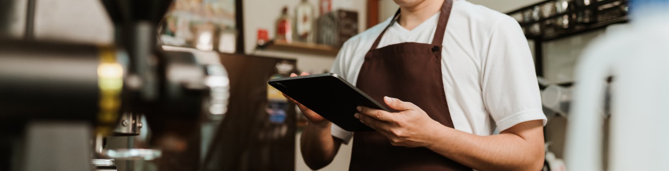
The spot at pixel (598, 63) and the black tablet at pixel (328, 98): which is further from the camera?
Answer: the black tablet at pixel (328, 98)
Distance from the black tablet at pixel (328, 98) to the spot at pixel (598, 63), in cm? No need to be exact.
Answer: 47 cm
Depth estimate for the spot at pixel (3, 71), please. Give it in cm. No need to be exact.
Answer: 78 cm
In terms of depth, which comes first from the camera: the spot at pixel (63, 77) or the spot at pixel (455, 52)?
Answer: the spot at pixel (63, 77)
